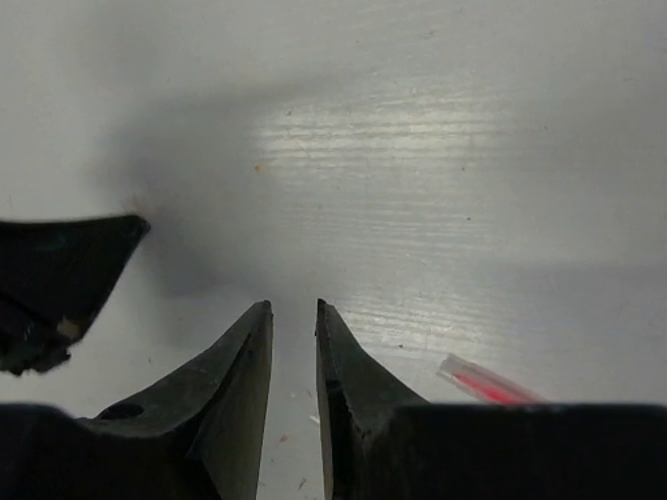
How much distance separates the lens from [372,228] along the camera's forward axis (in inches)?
9.70

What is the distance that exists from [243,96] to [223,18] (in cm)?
4.1

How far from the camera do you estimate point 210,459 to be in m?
0.063

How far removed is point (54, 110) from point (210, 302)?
0.552 ft

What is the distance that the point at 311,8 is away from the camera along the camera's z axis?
0.240 m

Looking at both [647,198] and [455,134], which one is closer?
[647,198]

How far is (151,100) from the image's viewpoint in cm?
29.4

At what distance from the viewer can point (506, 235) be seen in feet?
0.721

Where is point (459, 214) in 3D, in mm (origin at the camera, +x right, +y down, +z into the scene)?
(54, -15, 227)

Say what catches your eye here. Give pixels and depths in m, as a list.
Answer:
- matte white tabletop (434, 160): 0.227 m

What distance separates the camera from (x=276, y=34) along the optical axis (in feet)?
0.822

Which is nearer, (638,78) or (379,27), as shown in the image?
(638,78)

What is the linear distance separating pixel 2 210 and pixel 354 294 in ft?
0.954

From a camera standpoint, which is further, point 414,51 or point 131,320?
point 131,320

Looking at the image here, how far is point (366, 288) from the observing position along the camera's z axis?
25.4cm

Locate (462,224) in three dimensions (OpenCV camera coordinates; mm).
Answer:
(55, -11, 227)

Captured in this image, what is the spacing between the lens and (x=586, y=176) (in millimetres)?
202

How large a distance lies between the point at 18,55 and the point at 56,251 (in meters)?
0.176
